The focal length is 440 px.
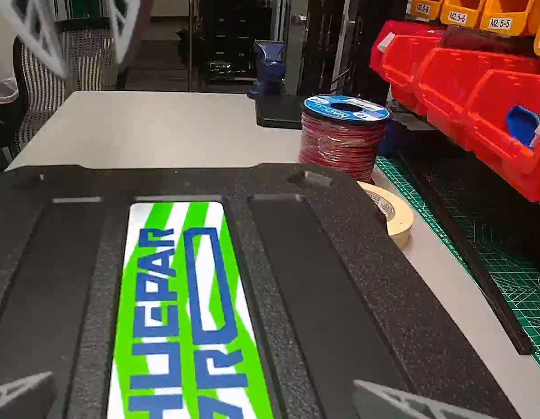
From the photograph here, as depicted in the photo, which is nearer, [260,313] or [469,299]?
[260,313]

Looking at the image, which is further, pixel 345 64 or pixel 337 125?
pixel 345 64

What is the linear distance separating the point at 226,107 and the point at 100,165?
1.003 ft

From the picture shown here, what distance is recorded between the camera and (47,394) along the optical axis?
0.309 feet

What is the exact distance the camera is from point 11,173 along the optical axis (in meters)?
0.216

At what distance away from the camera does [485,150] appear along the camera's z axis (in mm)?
371

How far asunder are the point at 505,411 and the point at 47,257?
6.24 inches

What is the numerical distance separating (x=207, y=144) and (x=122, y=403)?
51.5cm

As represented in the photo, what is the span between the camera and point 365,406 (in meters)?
0.103

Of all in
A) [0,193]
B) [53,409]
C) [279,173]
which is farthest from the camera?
[279,173]

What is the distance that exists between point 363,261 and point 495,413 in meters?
0.079

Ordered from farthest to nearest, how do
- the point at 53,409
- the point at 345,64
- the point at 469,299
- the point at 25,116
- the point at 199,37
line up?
the point at 199,37, the point at 25,116, the point at 345,64, the point at 469,299, the point at 53,409

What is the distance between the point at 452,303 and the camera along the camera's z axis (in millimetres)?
344

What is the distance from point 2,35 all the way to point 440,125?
7.340 ft

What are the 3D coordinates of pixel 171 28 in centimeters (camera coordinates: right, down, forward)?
(-107.1, -204.1, 494.7)

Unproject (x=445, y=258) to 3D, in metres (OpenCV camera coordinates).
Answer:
(0.159, 0.042, 0.402)

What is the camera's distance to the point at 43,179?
0.213 metres

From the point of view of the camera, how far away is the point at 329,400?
0.367ft

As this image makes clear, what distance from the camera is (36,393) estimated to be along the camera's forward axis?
0.293 ft

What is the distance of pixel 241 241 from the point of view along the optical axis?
181 mm

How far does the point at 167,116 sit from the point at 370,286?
23.56 inches

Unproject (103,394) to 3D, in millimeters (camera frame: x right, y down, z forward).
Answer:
(-43, 48, 105)

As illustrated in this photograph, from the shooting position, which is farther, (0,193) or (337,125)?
(337,125)
